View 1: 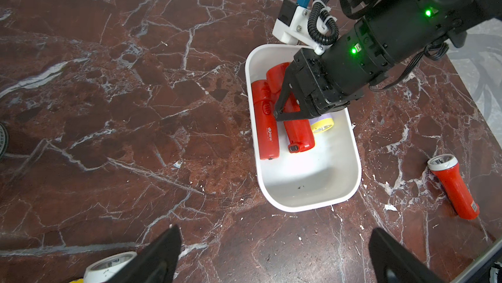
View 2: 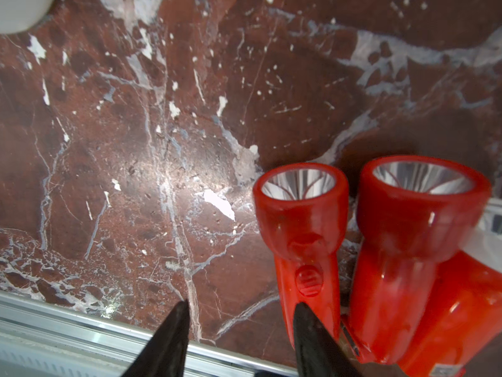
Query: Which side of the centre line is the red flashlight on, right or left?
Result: Right
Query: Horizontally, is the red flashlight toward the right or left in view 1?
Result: Right
